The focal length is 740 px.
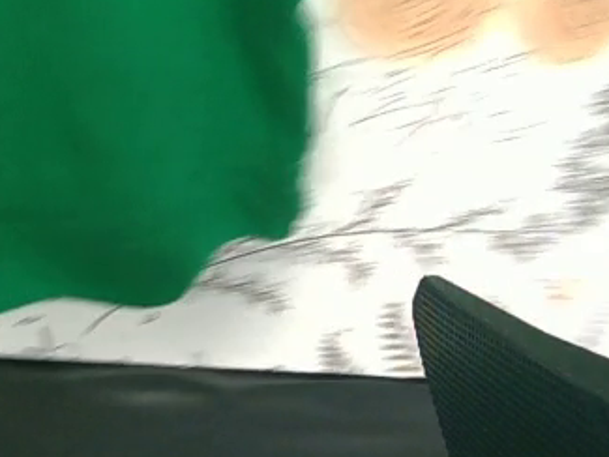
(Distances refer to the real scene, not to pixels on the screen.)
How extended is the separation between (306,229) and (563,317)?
0.301ft

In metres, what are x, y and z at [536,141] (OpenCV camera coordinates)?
(0.055, -0.021, 0.184)

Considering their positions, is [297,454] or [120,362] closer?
[120,362]

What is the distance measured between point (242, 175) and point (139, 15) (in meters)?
0.044

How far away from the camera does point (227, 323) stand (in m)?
0.189

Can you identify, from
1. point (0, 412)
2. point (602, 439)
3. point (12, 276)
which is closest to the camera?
point (602, 439)

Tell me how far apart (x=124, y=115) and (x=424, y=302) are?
7.1 centimetres

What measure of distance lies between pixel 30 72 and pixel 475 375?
9.6 centimetres

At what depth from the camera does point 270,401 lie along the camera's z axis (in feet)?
0.698

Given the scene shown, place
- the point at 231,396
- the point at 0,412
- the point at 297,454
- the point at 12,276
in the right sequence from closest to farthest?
1. the point at 12,276
2. the point at 0,412
3. the point at 231,396
4. the point at 297,454

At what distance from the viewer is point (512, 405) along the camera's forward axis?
0.358ft

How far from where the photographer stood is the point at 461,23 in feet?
0.519

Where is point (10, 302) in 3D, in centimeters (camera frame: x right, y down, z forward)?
(-6.9, 1.7, 16.5)

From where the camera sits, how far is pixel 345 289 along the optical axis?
0.195 m

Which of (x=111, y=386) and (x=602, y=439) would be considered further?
(x=111, y=386)

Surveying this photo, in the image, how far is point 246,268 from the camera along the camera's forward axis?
0.181 m

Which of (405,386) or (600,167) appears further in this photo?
(405,386)

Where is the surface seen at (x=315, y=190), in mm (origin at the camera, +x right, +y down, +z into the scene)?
(2, -9, 173)

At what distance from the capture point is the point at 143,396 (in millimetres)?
197

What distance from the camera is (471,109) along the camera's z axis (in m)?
0.172

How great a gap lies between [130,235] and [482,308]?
79 mm

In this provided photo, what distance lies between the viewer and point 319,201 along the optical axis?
0.575 ft

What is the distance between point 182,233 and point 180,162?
19 mm
